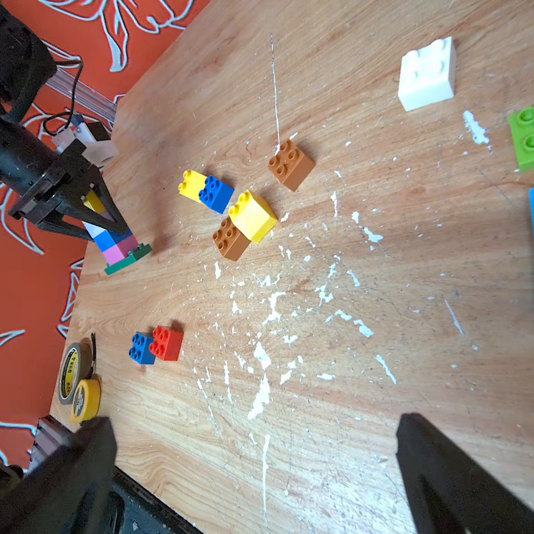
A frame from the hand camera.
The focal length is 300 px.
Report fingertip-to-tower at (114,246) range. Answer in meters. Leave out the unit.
0.341
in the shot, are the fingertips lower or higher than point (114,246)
lower
